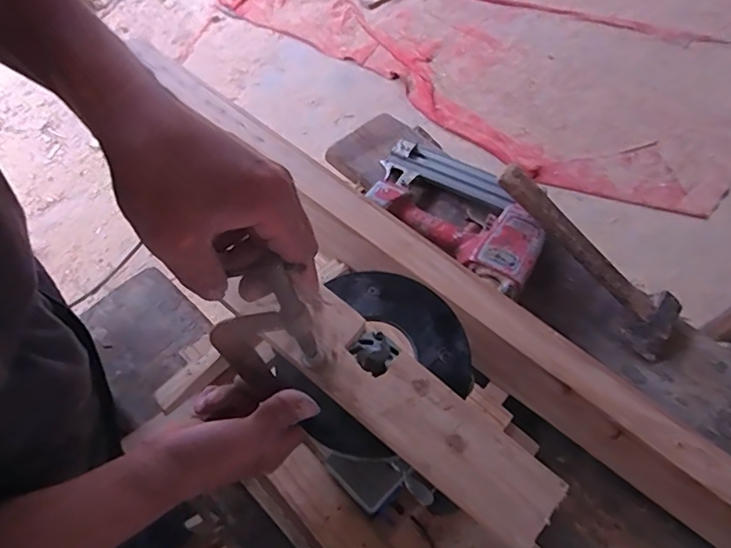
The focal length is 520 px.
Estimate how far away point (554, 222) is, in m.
0.642
